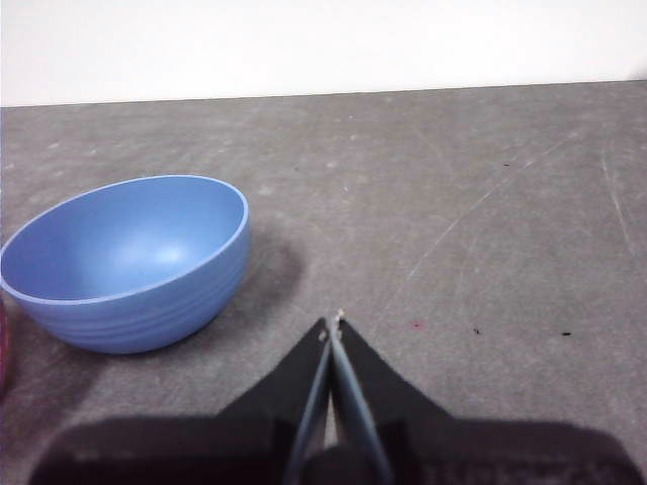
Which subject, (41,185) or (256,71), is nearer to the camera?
(41,185)

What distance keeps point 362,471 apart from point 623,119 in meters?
0.618

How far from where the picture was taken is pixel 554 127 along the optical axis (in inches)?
21.69

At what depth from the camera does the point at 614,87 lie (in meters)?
0.664

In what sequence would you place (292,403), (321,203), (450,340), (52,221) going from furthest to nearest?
(321,203) > (52,221) > (450,340) > (292,403)

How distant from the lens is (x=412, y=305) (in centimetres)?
31.2

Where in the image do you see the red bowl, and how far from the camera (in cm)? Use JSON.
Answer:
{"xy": [3, 348], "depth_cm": 25.7}

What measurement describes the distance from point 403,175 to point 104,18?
0.595 meters

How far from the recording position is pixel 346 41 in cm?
71.7

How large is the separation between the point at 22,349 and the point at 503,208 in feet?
1.272

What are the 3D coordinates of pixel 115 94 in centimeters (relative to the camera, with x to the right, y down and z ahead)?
(-38.2, -26.0, 81.1)

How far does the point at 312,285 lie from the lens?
1.115 ft

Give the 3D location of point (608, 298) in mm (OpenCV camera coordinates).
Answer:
(182, 38, 301)

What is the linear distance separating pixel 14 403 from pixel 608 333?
0.356 m

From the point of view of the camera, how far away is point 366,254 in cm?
36.6

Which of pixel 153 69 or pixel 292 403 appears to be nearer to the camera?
pixel 292 403

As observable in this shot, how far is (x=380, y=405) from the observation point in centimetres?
8.3

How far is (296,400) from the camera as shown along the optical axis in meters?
0.084
